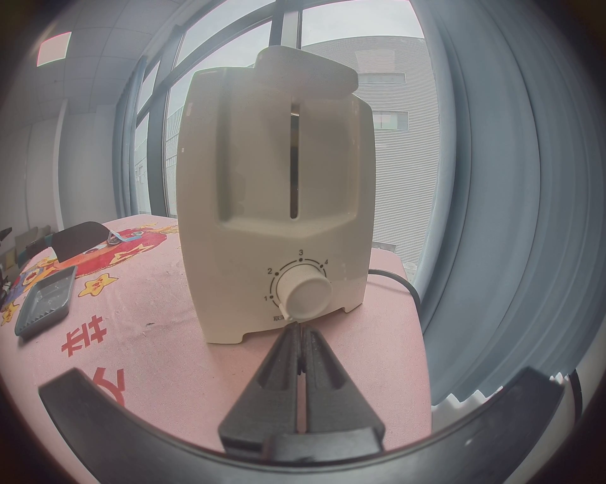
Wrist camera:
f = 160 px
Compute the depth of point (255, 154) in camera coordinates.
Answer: 7.0cm from the camera.
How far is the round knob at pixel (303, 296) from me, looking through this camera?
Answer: I'd estimate 9.1cm.
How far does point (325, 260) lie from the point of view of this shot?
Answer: Maybe 10.2cm.
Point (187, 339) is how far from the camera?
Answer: It's about 9.1cm away.
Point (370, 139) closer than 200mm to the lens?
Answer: Yes.
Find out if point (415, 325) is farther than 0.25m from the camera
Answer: No.
